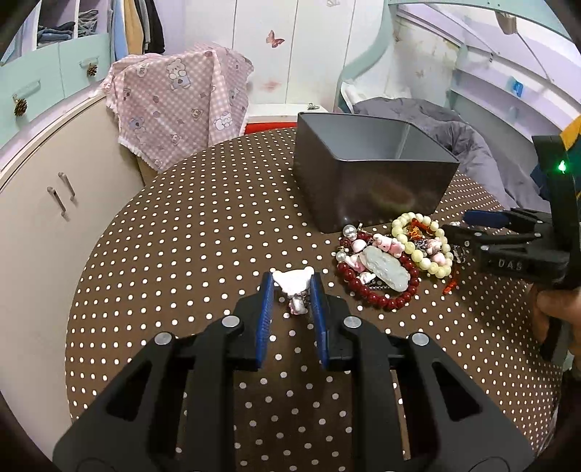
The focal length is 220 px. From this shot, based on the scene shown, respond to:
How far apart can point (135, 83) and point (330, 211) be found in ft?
3.09

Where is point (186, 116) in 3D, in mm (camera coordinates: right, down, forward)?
(-414, -427, 740)

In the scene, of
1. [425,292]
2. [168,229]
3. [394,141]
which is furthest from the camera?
[394,141]

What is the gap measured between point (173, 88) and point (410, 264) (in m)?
0.92

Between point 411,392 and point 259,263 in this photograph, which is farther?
point 259,263

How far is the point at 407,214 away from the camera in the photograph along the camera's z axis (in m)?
0.19

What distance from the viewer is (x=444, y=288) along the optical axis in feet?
0.48

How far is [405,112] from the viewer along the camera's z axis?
3.813ft

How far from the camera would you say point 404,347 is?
0.06m

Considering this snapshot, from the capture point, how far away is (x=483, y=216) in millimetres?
175

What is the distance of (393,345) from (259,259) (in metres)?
0.11

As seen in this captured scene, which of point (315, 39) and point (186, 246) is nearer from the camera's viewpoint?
point (186, 246)

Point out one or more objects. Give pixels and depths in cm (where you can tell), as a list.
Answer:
- brown dotted table (203,232): 17.1 cm
- red bead bracelet (378,296)
- pink checked cloth (178,98): 68.6 cm
- dark grey box (370,174): 14.7 cm
- beige cabinet (47,218)
- cream bead bracelet (432,254)

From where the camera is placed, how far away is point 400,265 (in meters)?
0.15

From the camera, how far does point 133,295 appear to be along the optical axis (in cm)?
12.3

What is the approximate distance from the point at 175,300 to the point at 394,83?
6.410ft

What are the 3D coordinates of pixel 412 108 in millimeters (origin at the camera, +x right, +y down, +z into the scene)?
(801, -773, 1184)

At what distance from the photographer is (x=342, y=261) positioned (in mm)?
153
